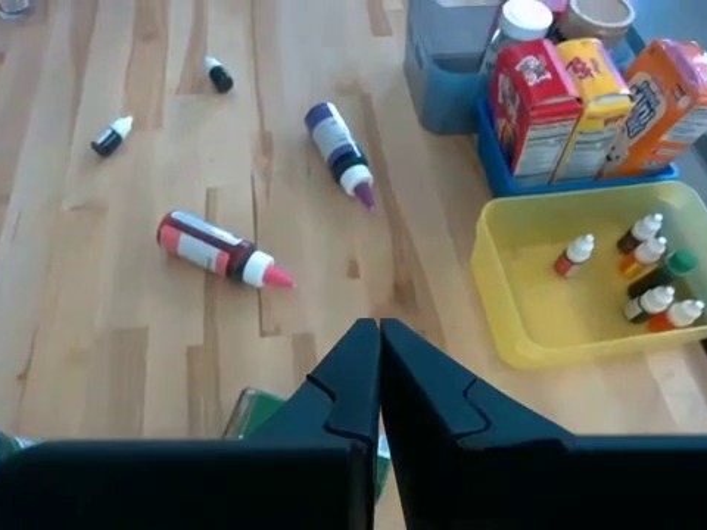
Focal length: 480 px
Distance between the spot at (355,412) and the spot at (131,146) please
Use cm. They're about 47.4 centimetres apart.
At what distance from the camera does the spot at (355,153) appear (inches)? Looks like 17.1 inches.
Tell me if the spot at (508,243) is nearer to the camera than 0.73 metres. Yep
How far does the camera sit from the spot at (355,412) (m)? Around 0.064 metres.
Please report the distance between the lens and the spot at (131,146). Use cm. 46.2 centimetres.
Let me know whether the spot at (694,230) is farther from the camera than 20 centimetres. Yep
